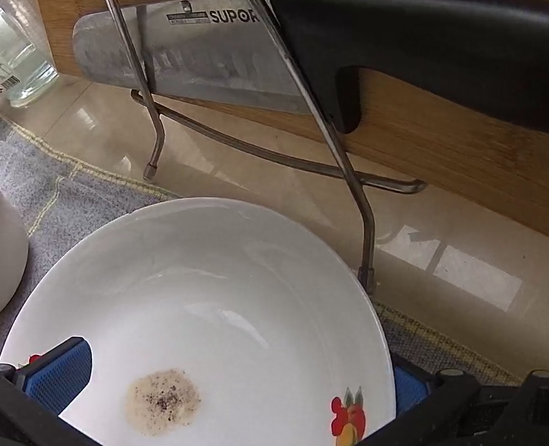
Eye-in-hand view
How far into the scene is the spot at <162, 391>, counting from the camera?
That's 0.163 m.
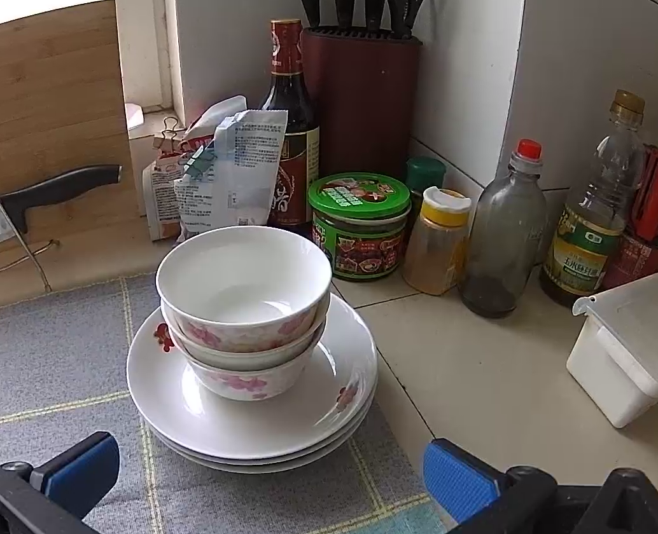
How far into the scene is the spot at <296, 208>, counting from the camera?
That's 0.517 m.
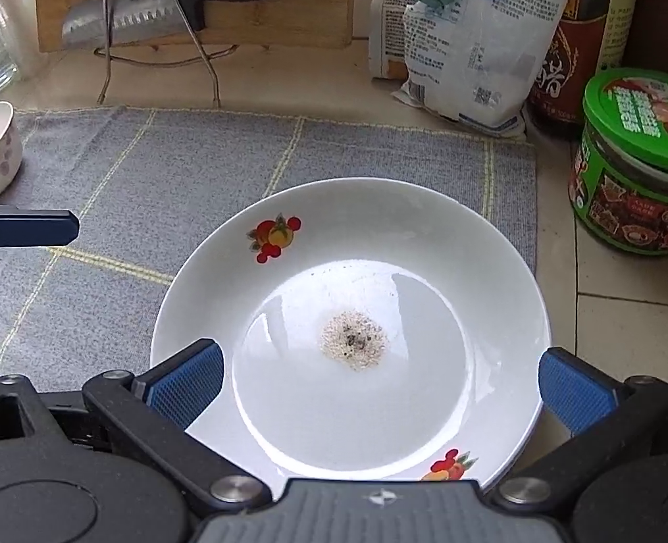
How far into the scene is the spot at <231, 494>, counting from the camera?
That's 0.059 m.
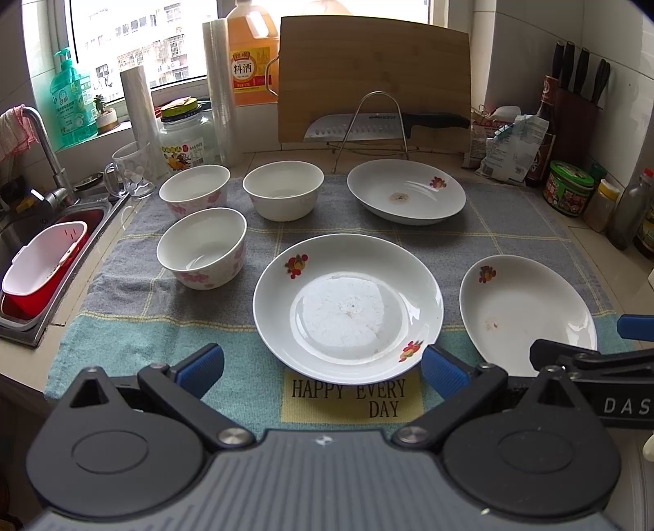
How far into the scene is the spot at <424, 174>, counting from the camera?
That's 0.470 m.
